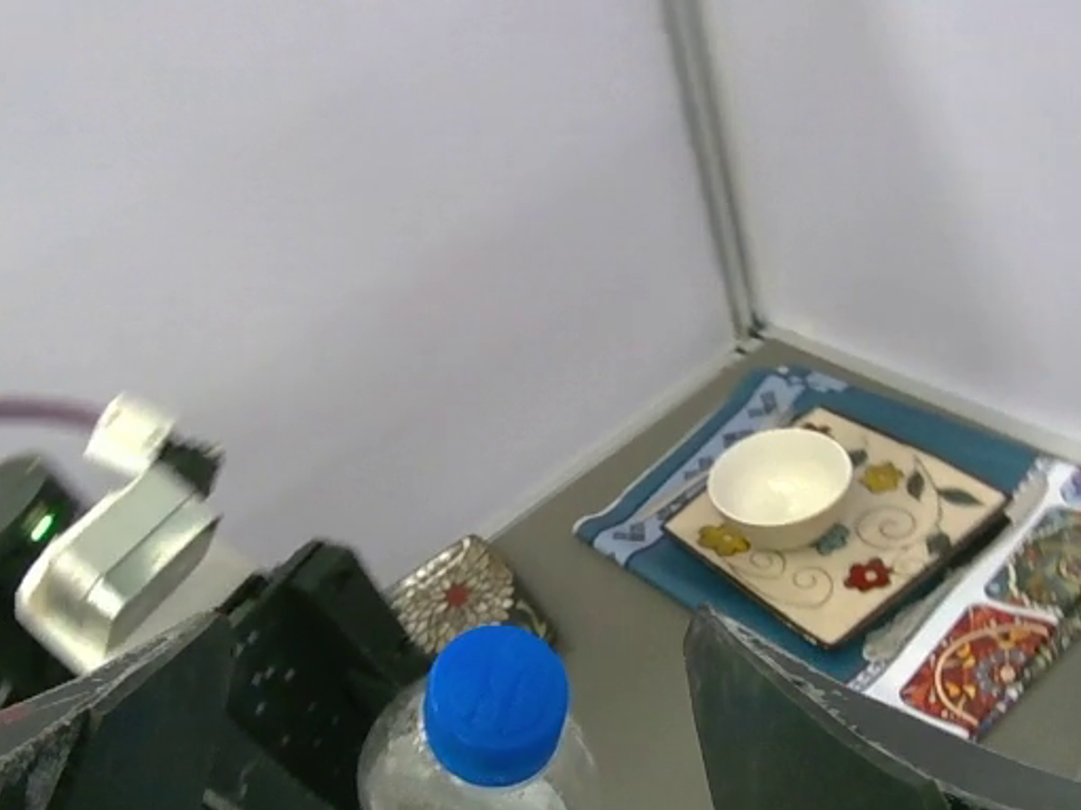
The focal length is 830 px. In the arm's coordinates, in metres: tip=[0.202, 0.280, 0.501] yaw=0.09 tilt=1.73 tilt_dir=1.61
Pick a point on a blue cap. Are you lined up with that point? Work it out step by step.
Blue cap: at (496, 696)
Going straight down, the gripper lands at: (511, 725)
Error right in the picture ~ -0.002 m
Error up in the picture ~ 0.006 m
Picture right, in the arm's axes = (cos(yaw), sin(yaw)) = (cos(0.09), sin(0.09)) = (0.996, 0.090)
Picture up, in the arm's axes = (-sin(yaw), cos(yaw)) = (-0.090, 0.996)
Move = error right * picture right + error up * picture up = -0.002 * (0.996, 0.090) + 0.006 * (-0.090, 0.996) = (-0.003, 0.006) m
New position = tip + move = (0.202, 0.280) + (-0.003, 0.006) = (0.199, 0.286) m
Length of the move = sqrt((-0.003)**2 + 0.006**2) = 0.007 m
Lined up (within 0.02 m)? 0.007 < 0.02, so yes
